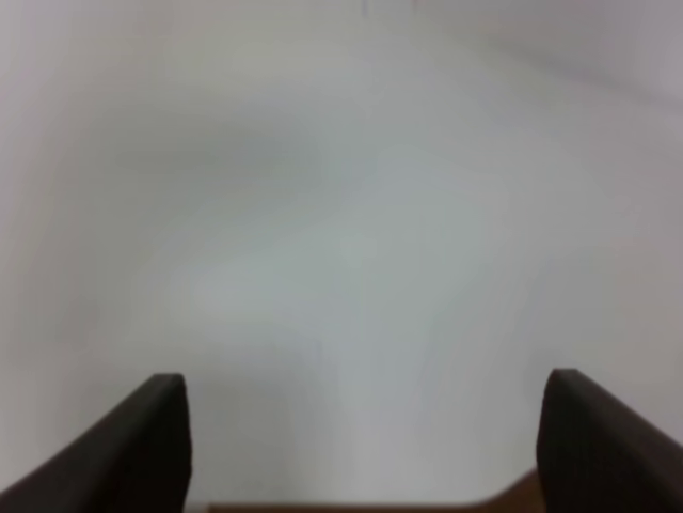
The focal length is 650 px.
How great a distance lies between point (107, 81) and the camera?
418 mm

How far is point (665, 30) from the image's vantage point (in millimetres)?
441

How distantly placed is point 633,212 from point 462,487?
192 millimetres

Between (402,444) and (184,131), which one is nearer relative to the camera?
(402,444)

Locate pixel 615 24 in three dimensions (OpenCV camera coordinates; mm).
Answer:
(185, -154, 442)

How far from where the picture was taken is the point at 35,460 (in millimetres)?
335

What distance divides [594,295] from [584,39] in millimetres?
180

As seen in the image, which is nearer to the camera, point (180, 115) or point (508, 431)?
point (508, 431)

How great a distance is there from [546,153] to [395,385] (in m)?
0.174

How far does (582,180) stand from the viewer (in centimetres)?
39.9

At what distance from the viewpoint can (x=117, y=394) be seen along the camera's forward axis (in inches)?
13.72

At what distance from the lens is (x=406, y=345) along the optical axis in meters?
0.360

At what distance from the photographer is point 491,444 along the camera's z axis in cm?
34.3

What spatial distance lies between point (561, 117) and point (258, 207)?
20.0 cm

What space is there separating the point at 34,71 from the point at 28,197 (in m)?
0.090

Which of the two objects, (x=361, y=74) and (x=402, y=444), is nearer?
(x=402, y=444)

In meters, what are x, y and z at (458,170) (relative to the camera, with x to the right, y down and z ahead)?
(0.073, -0.051, 0.400)

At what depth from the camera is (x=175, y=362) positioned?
1.165ft

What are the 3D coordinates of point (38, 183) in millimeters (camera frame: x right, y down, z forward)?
(-180, -42, 392)

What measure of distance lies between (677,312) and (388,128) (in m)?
0.199

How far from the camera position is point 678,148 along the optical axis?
40.9cm
